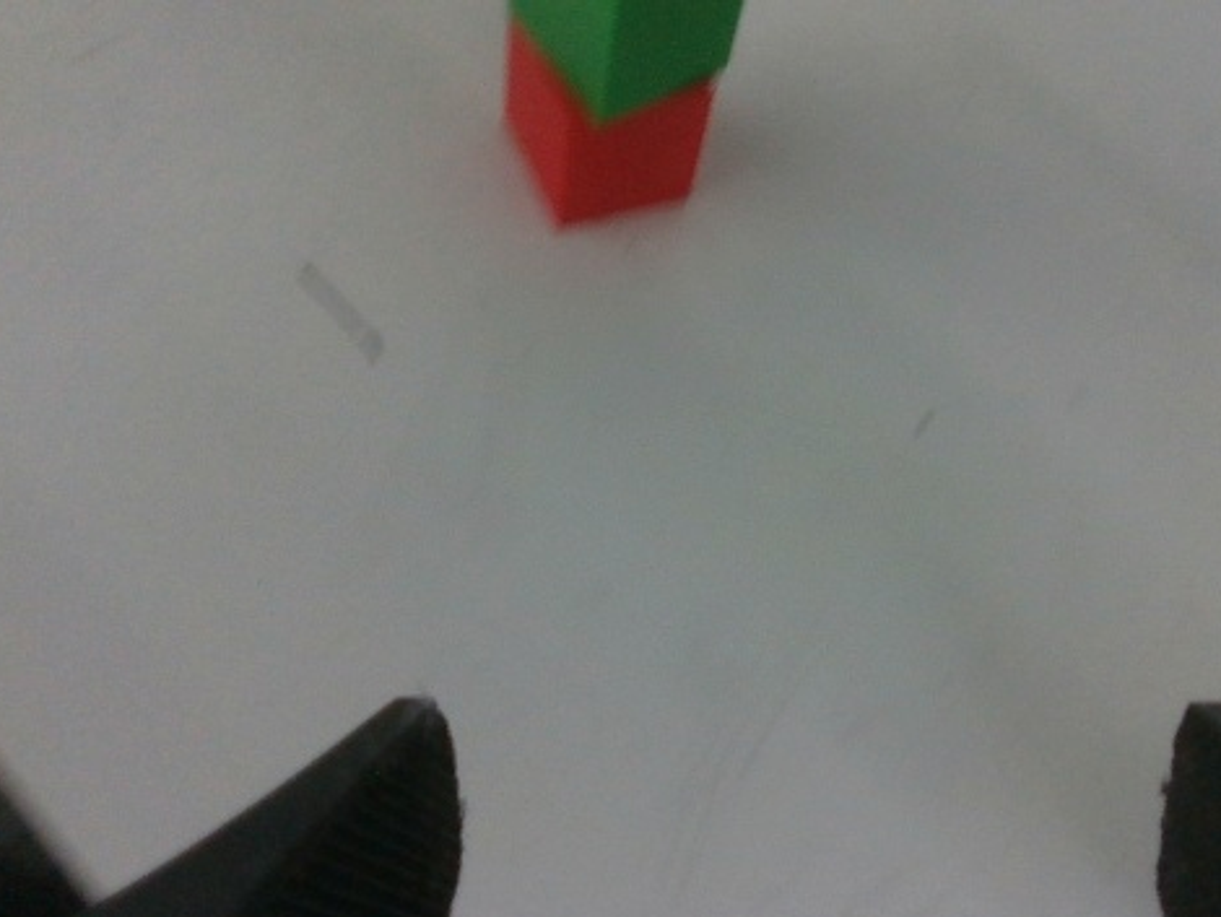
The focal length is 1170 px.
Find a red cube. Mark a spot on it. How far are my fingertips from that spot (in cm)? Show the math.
Where the fingertips would meet: pixel (819, 778), depth ≈ 11.9 cm
Red cube: pixel (614, 144), depth ≈ 37.3 cm
Ahead = object depth − fingertip depth = 37.3 − 11.9 = 25.4 cm
Right of the fingertips ≈ -5.1 cm
Down from the fingertips ≈ -13.3 cm
Distance = √(ahead² + right² + down²) = √(25.4² + (-5.1)² + (-13.3)²) = 29.1 cm
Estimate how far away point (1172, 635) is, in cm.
39.6
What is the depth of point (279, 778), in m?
0.308
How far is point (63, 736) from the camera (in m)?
0.302
